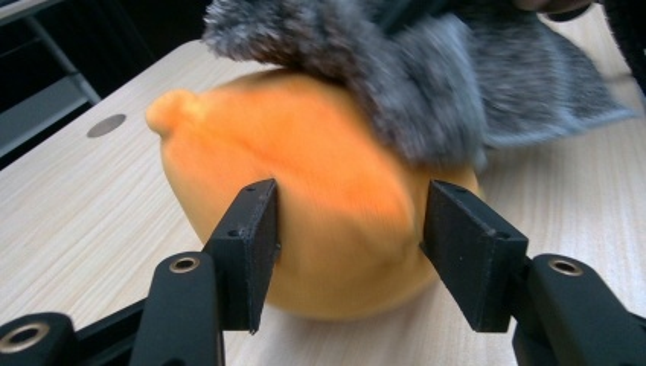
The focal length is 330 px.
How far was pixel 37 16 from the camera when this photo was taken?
151.2cm

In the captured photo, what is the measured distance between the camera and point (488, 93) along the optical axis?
0.136 meters

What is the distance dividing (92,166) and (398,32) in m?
0.356

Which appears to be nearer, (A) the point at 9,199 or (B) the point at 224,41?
(B) the point at 224,41

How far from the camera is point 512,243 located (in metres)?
0.061

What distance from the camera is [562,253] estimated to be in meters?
0.161

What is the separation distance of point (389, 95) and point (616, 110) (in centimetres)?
11.2

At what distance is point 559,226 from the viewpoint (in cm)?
17.2

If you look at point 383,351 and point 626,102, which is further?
point 626,102

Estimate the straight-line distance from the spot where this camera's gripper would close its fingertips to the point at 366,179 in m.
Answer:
0.027

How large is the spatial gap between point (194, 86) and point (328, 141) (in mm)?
397

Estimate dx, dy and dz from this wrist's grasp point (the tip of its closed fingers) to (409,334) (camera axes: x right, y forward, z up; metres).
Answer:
(0.030, 0.039, -0.063)

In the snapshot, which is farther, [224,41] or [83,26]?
[83,26]

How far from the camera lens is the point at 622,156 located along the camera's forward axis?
193 millimetres

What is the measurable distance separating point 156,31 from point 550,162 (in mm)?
1446

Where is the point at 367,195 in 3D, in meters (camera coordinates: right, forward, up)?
(0.012, 0.088, -0.003)

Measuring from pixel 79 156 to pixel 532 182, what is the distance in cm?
43.4

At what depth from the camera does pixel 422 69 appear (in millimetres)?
108

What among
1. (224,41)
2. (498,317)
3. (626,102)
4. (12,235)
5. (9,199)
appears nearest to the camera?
(498,317)

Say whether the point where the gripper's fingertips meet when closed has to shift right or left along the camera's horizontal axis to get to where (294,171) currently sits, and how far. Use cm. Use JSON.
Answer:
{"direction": "left", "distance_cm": 1.7}

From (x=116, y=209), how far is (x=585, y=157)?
346mm

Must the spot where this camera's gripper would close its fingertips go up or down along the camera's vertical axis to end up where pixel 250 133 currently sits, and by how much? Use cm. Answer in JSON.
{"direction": "up", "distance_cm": 2.1}

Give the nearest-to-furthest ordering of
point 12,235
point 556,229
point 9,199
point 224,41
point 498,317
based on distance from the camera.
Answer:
point 498,317 → point 224,41 → point 556,229 → point 12,235 → point 9,199

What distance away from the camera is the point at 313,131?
3.57 inches

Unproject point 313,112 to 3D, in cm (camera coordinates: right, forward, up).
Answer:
(-0.3, 9.2, 2.0)

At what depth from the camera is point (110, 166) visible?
334mm

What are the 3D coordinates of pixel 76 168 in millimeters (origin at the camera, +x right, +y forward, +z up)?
(-261, 348, 16)
